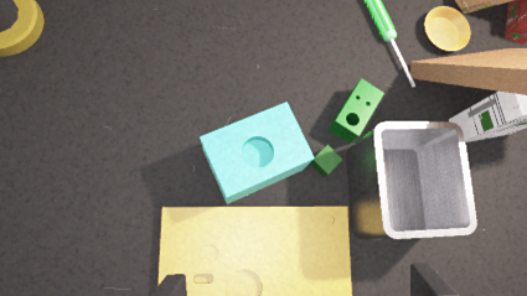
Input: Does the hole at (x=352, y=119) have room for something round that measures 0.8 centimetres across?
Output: Yes
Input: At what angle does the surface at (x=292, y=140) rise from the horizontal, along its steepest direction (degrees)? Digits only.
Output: 0
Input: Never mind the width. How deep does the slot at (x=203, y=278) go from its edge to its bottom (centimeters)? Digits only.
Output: 0.9
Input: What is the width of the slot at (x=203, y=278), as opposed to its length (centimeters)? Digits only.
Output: 1.1
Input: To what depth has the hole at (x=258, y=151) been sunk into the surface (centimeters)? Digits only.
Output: 1.6
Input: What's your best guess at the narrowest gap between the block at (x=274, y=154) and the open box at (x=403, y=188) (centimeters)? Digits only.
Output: 5.9
